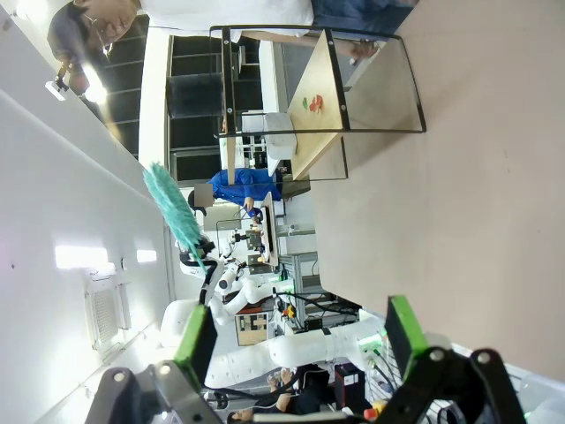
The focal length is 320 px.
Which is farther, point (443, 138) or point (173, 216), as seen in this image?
point (173, 216)

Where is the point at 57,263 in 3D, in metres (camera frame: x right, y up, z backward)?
(-1.764, -0.353, -2.027)

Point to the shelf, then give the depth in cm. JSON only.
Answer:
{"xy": [318, 88], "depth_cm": 57.2}

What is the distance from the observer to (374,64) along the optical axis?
0.64m

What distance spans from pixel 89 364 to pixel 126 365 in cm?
85.0

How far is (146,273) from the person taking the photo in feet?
14.40

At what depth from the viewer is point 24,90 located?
1.51 meters

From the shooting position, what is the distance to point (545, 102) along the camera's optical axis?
250 mm

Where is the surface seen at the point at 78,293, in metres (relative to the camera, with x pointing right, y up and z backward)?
(-1.771, -0.649, -2.289)

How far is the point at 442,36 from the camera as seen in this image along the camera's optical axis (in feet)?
1.32

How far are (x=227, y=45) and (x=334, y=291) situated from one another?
2.906 ft

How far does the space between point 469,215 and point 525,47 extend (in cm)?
25.7

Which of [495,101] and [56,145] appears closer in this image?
[495,101]

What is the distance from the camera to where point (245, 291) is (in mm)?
2300

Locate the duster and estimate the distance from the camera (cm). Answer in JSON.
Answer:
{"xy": [174, 213], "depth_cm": 85.2}

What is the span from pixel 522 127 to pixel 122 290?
3.81 meters

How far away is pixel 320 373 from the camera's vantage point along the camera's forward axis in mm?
2501

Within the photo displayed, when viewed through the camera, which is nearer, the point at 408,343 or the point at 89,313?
the point at 408,343

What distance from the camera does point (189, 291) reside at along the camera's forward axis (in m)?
5.59
